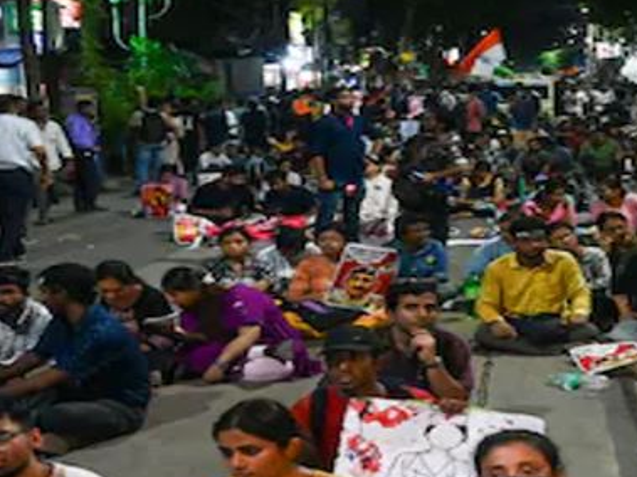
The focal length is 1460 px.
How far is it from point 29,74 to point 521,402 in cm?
1877

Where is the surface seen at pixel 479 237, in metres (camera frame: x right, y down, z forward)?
(1.93, -0.02, 17.57)

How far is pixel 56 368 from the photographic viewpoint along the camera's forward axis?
27.4 feet

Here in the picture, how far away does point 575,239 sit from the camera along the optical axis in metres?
12.6

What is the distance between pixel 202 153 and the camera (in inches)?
1007

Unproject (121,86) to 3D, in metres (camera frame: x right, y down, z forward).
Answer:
(-3.48, -2.71, 27.77)

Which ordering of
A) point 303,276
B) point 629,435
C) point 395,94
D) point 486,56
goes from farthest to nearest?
point 395,94 > point 486,56 > point 303,276 > point 629,435

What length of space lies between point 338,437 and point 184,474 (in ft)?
4.93

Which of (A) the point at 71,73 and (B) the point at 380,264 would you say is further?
(A) the point at 71,73

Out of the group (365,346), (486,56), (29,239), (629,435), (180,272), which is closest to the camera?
(365,346)

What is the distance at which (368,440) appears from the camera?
6.33 meters

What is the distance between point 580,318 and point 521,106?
1917cm

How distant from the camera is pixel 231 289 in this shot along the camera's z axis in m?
10.0

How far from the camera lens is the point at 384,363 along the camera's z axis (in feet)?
24.1

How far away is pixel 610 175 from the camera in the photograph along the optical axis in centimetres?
2111

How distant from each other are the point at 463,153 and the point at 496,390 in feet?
52.9

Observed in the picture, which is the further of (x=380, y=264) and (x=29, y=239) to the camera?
(x=29, y=239)

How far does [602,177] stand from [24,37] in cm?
1101

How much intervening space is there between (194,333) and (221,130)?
18.9m

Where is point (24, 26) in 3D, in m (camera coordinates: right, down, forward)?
(-4.95, -3.60, 26.72)

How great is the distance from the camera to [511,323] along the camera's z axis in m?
10.3

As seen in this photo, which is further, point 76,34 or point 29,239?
point 76,34

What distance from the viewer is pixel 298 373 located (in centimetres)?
981
